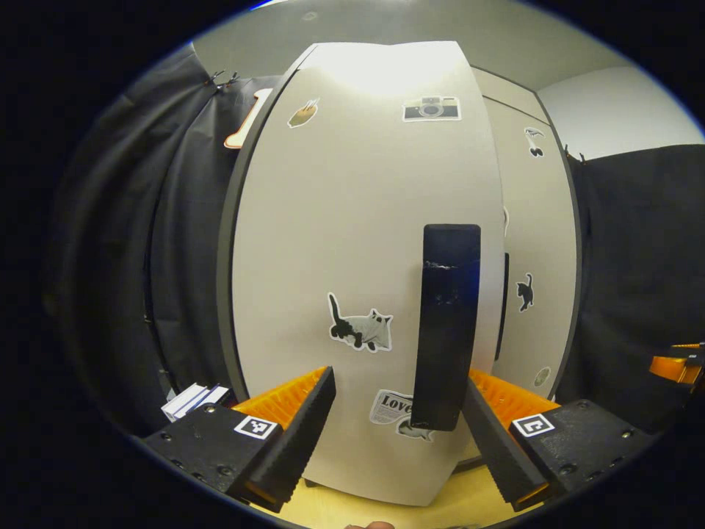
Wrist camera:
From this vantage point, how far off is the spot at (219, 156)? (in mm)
About 542 millimetres from the camera.

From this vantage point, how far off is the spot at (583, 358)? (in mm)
About 389 millimetres from the camera.

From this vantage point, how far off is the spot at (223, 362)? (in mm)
About 546 millimetres from the camera.

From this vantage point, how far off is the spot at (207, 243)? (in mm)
About 545 millimetres from the camera.

